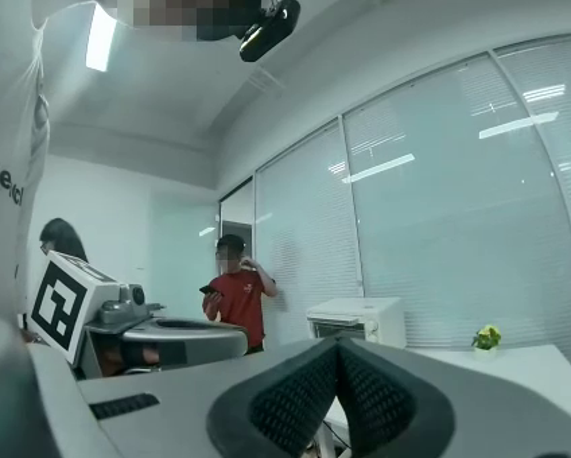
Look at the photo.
**Question:** Compare the depth of the surface at (383, 220) and the surface at (239, 194); which is closer to the camera? Answer in a sentence.
**Answer:** Of the surface at (383, 220) and the surface at (239, 194), the shallower in depth is the surface at (383, 220).

**Question:** Give an estimate of the distance between the surface at (383, 220) and the surface at (243, 97). Answer in a sentence.
**Answer:** The vector from the surface at (383, 220) to the surface at (243, 97) has a length of 2.38 metres.

**Question:** Give an estimate of the distance between the surface at (265, 68) and the surface at (181, 202). Answer in a sentence.
**Answer:** The surface at (181, 202) lies at a distance from the surface at (265, 68) of about 1.79 metres.

**Question:** does the camera sit more than 0.88 metres from the surface at (265, 68)
**Answer:** Yes

**Question:** Straight-line distance, the surface at (264, 135) to the surface at (239, 194)? Answer in a sentence.
**Answer:** The Euclidean distance from the surface at (264, 135) to the surface at (239, 194) measures 0.73 metres.

**Question:** Determine whether the surface at (181, 202) is positioned farther from the camera than the surface at (264, 135).
**Answer:** Yes

